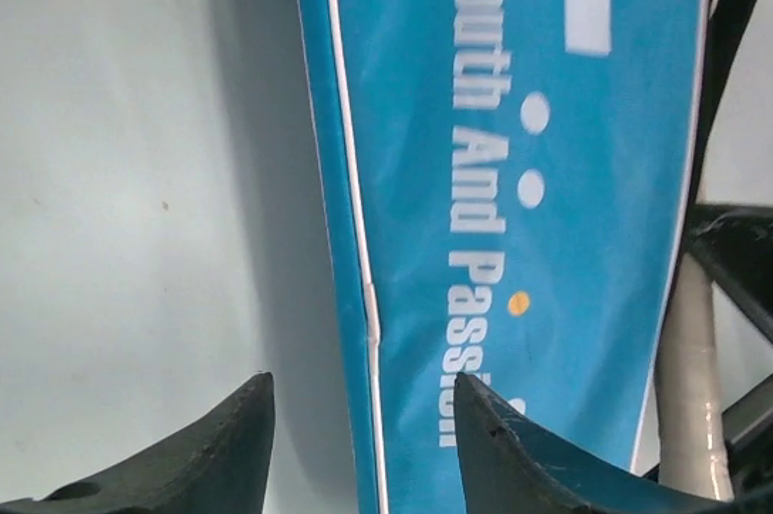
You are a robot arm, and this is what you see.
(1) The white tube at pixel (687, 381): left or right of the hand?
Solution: Right
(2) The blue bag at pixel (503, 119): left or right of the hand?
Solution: Right
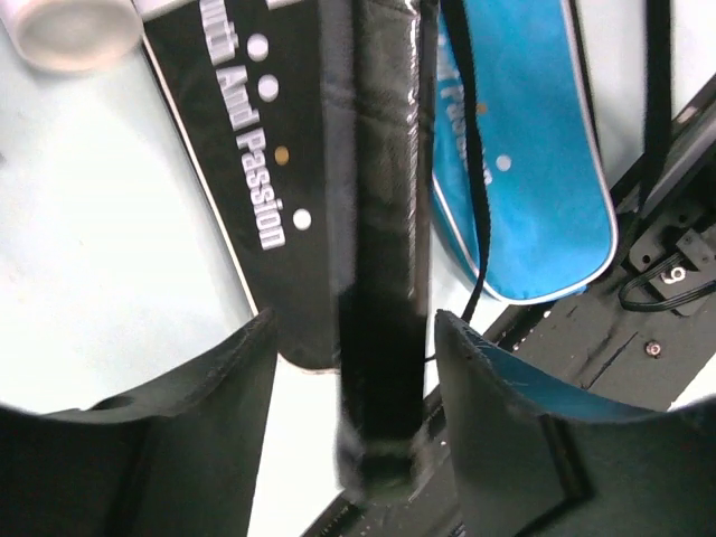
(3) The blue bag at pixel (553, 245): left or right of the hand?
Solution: Right
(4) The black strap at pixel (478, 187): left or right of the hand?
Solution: Right
